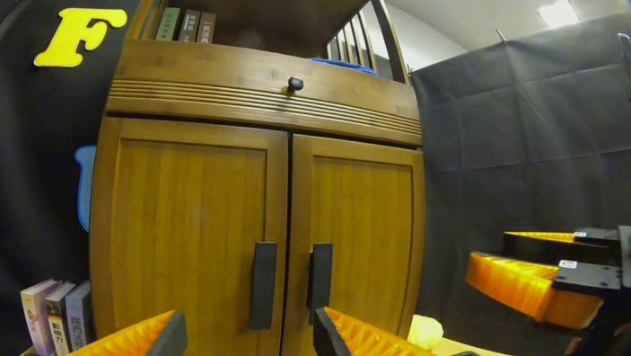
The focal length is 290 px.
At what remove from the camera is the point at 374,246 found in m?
0.497

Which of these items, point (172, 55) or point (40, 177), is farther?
point (40, 177)

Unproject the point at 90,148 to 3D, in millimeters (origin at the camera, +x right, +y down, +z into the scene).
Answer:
(-629, -96, 625)

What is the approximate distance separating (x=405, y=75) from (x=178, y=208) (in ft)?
1.842

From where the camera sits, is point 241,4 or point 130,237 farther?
point 241,4

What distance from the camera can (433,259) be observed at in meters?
1.001

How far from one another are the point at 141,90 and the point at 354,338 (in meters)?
0.417

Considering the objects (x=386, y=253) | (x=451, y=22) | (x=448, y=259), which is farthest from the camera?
(x=451, y=22)

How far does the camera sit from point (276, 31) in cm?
86.5

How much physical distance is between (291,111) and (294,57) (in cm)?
12.5

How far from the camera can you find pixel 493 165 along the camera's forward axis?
97.7 centimetres

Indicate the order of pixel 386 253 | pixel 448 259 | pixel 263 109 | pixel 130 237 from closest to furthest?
pixel 130 237
pixel 263 109
pixel 386 253
pixel 448 259

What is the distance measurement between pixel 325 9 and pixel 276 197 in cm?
73.7

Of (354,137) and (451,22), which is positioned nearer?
(354,137)

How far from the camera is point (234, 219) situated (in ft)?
1.259

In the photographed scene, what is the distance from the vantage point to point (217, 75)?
1.301 feet

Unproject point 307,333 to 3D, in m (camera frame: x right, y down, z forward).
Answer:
(0.002, 0.297, 0.426)

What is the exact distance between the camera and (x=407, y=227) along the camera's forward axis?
53.4 cm

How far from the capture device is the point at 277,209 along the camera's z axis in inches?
16.34

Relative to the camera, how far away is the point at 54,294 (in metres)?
0.332

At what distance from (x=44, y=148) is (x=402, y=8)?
8.226 feet

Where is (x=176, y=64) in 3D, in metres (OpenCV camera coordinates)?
(-0.204, -0.202, 0.371)

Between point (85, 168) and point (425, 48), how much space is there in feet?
6.762
